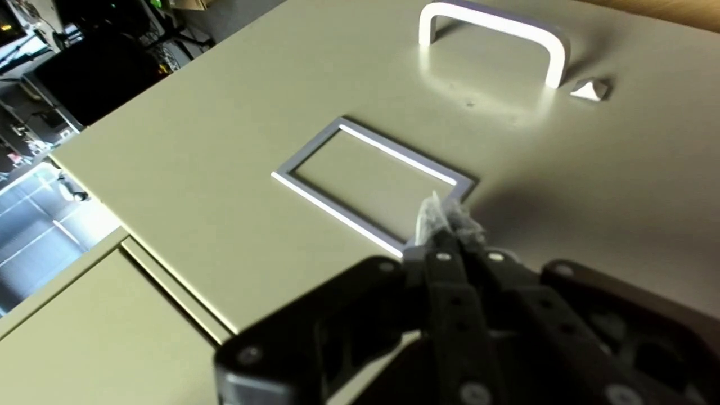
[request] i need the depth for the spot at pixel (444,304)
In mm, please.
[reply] 96 millimetres
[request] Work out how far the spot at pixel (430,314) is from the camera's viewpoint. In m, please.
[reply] 0.095 metres
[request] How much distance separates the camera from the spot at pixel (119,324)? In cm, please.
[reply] 28.7 centimetres
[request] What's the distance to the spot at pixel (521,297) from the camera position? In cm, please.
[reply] 10.0 centimetres
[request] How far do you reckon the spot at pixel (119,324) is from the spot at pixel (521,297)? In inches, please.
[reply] 11.3 inches
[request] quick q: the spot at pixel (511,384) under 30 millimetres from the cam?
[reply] no
